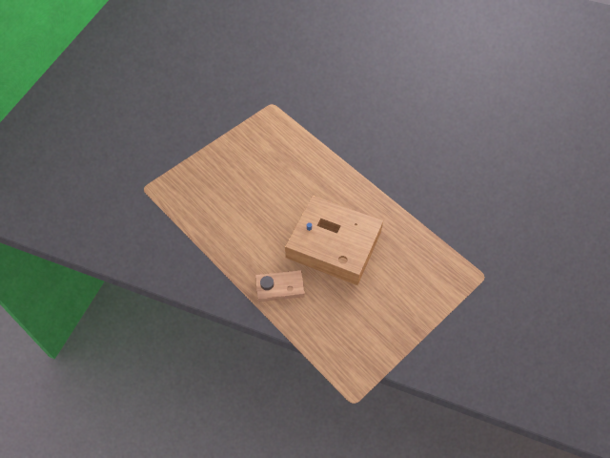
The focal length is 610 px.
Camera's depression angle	57 deg
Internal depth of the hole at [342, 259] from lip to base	0.7 cm
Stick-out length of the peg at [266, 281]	1.0 cm
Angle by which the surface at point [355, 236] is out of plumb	90 deg
